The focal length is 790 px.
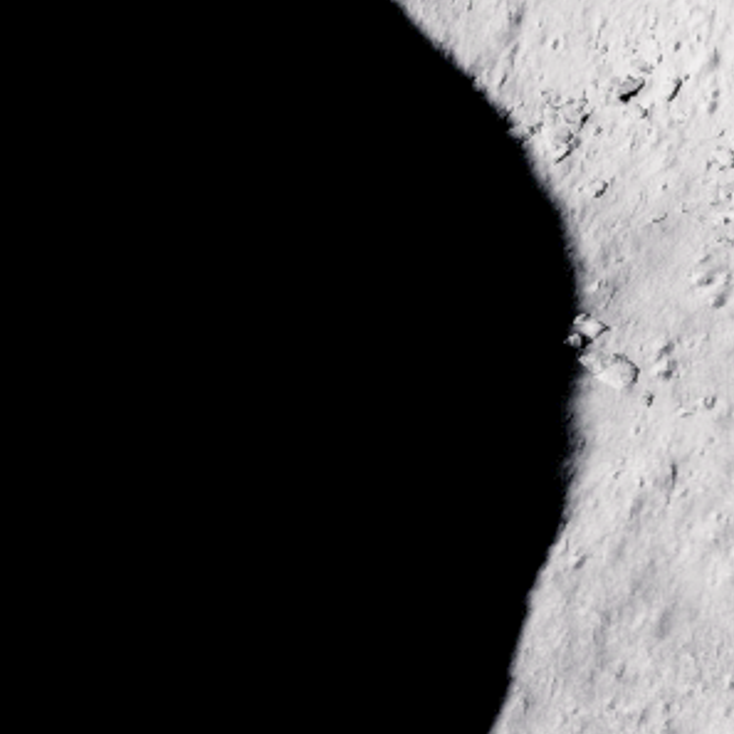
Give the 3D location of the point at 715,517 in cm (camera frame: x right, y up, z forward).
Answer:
(654, -282, 1425)

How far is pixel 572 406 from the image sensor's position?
18.9 meters

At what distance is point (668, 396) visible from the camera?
17.9m

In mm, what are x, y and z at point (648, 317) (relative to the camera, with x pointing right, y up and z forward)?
(7736, 1322, 20535)

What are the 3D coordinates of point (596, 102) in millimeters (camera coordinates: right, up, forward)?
(9179, 10537, 29353)

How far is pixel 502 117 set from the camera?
31.5 meters

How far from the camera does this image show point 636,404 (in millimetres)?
18137

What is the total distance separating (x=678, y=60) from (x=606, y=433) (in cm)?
1849

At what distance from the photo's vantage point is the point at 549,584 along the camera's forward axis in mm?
14373

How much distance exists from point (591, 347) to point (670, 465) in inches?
212

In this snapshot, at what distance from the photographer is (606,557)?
14.5 m

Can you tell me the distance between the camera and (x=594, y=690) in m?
12.1

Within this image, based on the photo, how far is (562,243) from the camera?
2519 cm

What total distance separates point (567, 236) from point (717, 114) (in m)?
7.58

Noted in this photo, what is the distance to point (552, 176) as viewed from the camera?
28.2m
